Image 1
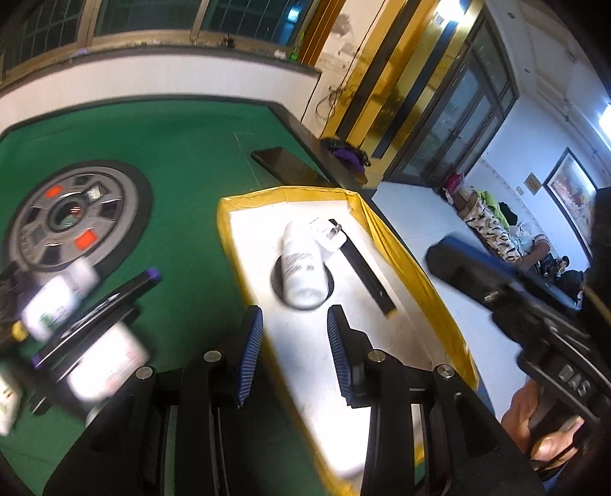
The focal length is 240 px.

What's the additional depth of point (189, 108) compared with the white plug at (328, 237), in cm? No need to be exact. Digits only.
17
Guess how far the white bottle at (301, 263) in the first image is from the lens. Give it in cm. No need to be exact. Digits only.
19
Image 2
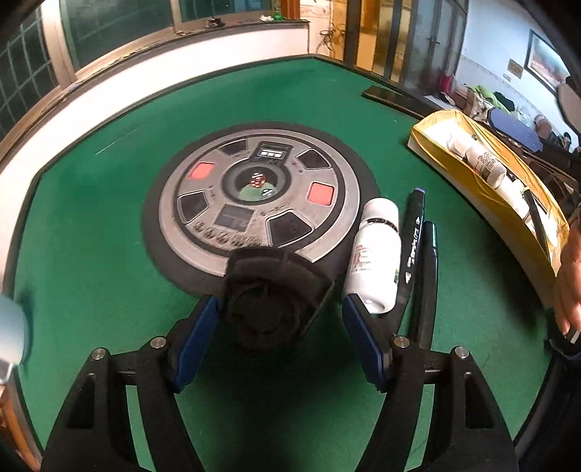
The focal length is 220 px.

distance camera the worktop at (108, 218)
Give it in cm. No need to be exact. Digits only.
19
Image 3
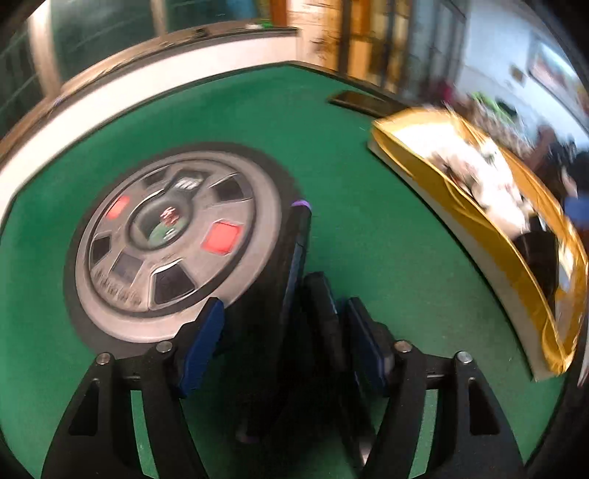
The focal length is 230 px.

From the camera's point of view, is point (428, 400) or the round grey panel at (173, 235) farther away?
round grey panel at (173, 235)
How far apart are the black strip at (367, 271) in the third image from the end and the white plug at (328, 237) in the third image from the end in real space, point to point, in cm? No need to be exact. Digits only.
6
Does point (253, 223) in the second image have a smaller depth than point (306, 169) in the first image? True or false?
true
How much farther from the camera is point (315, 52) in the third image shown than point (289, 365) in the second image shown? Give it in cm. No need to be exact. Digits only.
99
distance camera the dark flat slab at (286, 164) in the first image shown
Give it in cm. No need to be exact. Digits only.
37
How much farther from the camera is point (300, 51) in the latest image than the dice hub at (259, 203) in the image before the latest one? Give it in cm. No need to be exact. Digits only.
87
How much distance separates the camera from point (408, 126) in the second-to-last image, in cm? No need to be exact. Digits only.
27
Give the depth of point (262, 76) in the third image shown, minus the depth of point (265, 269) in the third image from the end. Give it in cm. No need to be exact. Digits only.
17
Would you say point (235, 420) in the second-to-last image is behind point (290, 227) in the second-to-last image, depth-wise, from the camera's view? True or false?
false
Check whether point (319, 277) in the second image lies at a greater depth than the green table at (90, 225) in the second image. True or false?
false
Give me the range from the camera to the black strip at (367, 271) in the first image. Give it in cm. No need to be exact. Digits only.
27
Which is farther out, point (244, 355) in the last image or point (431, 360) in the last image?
point (244, 355) in the last image
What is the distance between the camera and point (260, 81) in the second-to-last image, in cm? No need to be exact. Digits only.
37
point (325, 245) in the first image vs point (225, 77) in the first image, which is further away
point (225, 77) in the first image
